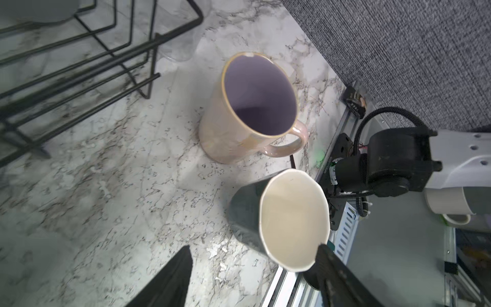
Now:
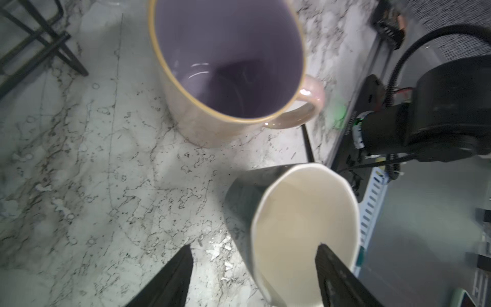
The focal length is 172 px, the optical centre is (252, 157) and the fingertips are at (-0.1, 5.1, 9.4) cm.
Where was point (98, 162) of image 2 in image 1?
[139, 158]
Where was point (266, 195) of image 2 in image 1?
[265, 191]
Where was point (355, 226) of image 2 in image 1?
[327, 232]
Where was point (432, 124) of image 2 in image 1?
[379, 168]
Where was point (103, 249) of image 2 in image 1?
[125, 229]
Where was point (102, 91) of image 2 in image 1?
[153, 111]
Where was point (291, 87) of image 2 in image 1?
[287, 124]
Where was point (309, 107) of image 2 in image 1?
[298, 142]
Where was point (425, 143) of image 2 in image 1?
[378, 182]
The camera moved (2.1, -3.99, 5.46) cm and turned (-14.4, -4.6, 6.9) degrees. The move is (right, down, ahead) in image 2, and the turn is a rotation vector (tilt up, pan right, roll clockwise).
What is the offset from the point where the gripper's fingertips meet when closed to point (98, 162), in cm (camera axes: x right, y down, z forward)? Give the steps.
Match in image 1: (139, 158)
Lens distortion: small
Corrected for the turn = (139, 158) rotated by (14.4, 4.6, -6.9) degrees = (154, 128)
Parallax in x = 154 - 98 = 56 px
Pixels from centre = 154 - 252 = -98 px
Depth = (focal length * move right - pixels from centre * move ahead) / parallax = (172 * 2.1 - (-98) * 5.46) / 56 = (361.2 - (-535.08)) / 56 = 896.28 / 56 = 16.0 cm
Right of the camera ≈ -14.5 cm
Down from the camera ≈ 0.4 cm
Offset = (right, down, depth) - fingertips = (-14.5, 0.4, 16.0) - (-0.1, 5.1, 9.4) = (-14.4, -4.7, 6.6) cm
Between the fingers? no
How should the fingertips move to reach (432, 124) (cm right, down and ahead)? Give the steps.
Match in image 1: (379, 168)
Lens distortion: small
Corrected for the turn = (379, 168) rotated by (14.4, 4.6, -6.9) degrees = (404, 106)
Parallax in x = 404 - 432 = -28 px
Pixels from centre = 404 - 252 = 152 px
Depth = (focal length * move right - pixels from centre * move ahead) / parallax = (172 * 2.1 - 152 * 5.46) / (-28) = (361.2 - 829.92) / (-28) = -468.72 / (-28) = 16.7 cm
Right of the camera = (x - centre x) * depth / focal length = (432 - 252) * 16.7 / 172 = 17.5 cm
Down from the camera = (y - centre y) * depth / focal length = (124 - 157) * 16.7 / 172 = -3.2 cm
Offset = (right, down, depth) - fingertips = (17.5, -3.2, 16.7) - (-0.1, 5.1, 9.4) = (17.6, -8.3, 7.3) cm
Between the fingers? no
